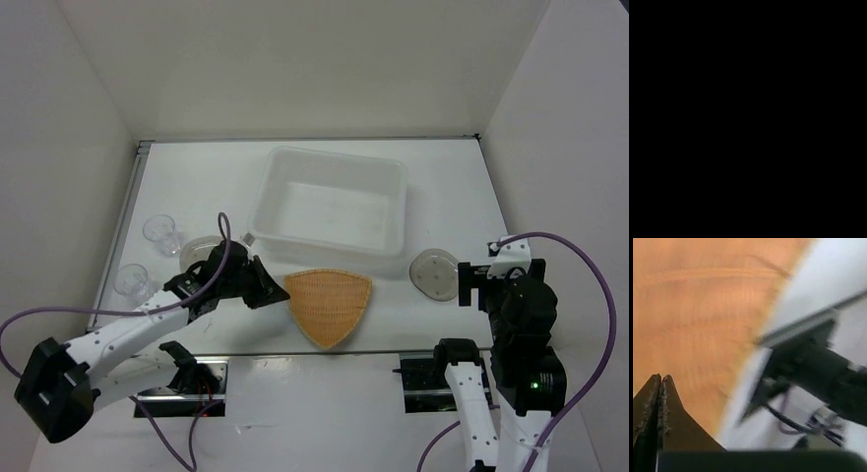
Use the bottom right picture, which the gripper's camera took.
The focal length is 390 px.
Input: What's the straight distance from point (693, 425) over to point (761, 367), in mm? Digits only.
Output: 353
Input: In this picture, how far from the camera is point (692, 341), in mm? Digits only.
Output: 277
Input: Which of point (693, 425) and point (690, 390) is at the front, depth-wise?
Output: point (693, 425)
